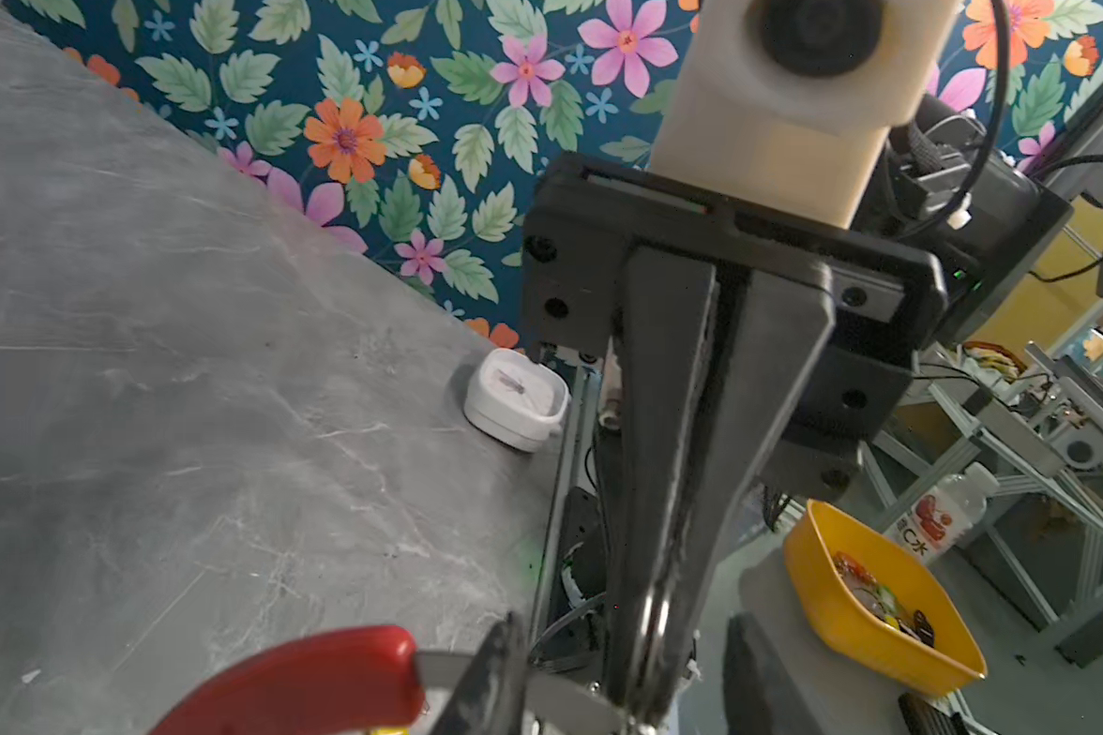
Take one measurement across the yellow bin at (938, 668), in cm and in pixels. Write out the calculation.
Real span ≈ 26.3 cm
Edges: (783, 549), (984, 664)
Span in the image = √((984 − 783)² + (664 − 549)²) = 232 px
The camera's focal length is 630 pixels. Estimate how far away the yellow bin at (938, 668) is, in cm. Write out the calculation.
Depth = focal length × real span ÷ span in the image = 630 × 26.3 ÷ 232 = 71.4 cm
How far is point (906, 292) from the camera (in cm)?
15.6
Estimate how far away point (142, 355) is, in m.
0.419
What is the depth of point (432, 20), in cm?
65.8
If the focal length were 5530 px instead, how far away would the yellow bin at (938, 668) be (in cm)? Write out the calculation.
Depth = focal length × real span ÷ span in the image = 5530 × 26.3 ÷ 232 = 626.9 cm
